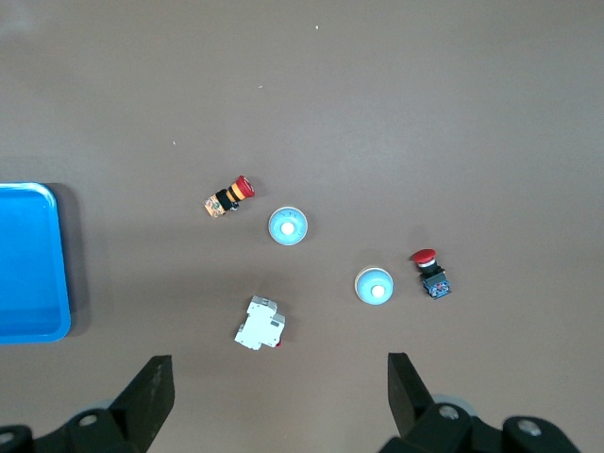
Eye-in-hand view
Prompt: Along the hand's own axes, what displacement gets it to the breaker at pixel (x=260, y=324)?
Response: 5.7 centimetres left, 14.6 centimetres down, 41.8 centimetres forward

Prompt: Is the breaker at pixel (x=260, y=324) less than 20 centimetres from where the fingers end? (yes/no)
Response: no

